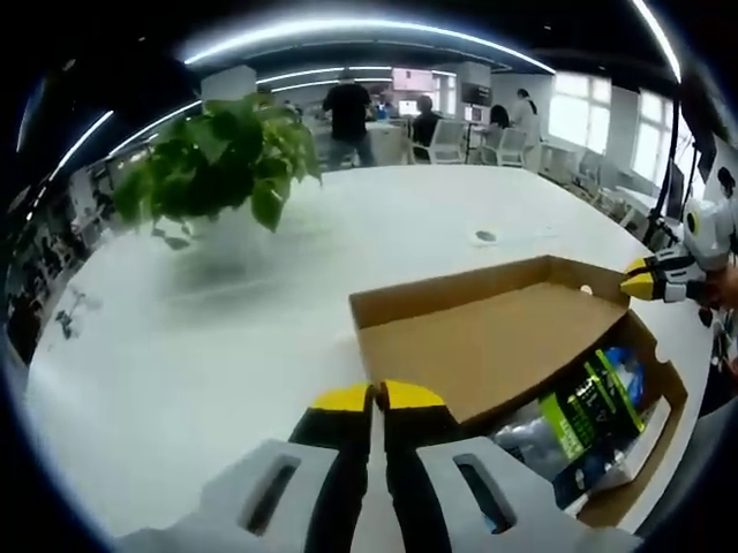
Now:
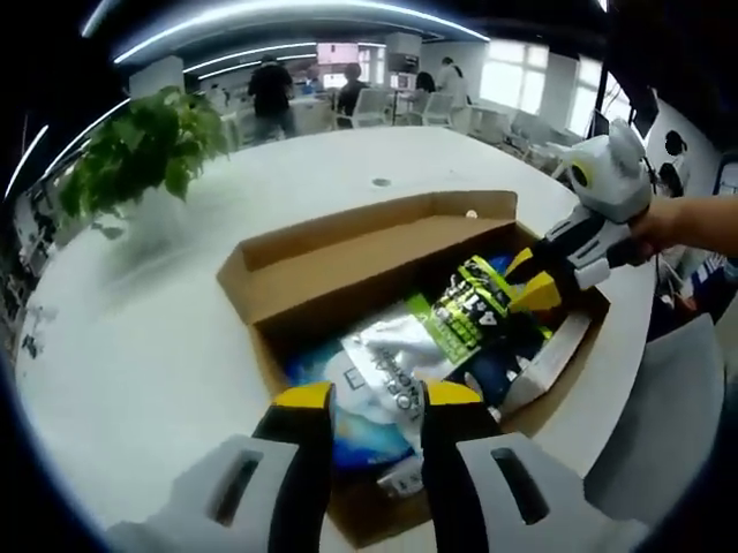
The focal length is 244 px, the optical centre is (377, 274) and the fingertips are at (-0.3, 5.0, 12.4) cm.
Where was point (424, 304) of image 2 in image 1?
[555, 404]
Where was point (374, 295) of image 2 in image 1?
[519, 399]
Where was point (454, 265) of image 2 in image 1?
[582, 361]
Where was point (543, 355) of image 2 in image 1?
[635, 449]
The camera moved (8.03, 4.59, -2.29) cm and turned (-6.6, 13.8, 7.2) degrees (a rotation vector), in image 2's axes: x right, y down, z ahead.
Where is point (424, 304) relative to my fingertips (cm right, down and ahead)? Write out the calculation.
In image 1: (555, 404)
Lens distortion: too large to triangulate
Estimated depth ≈ 21.0 cm
Right of the camera = (x - centre x) × depth / focal length = (424 - 377) × 21.0 / 244 = 4.0 cm
Down from the camera = (y - centre y) × depth / focal length = (304 - 274) × 21.0 / 244 = 2.6 cm
From the fingertips = (right, down, depth) - fingertips = (4.0, 2.6, 21.0) - (-0.3, 5.0, 12.4) = (4.3, -2.4, 8.6) cm
Is that point where the fingertips would close? no
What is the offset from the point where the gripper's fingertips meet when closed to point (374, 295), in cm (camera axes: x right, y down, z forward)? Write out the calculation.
In image 1: (519, 399)
Lens distortion: too large to triangulate
Estimated depth ≈ 19.5 cm
Right of the camera = (x - centre x) × depth / focal length = (374 - 377) × 19.5 / 244 = -0.2 cm
Down from the camera = (y - centre y) × depth / focal length = (295 - 274) × 19.5 / 244 = 1.7 cm
From the fingertips = (right, down, depth) - fingertips = (-0.2, 1.7, 19.5) - (-0.3, 5.0, 12.4) = (0.1, -3.3, 7.1) cm
Is that point where the fingertips would close? no
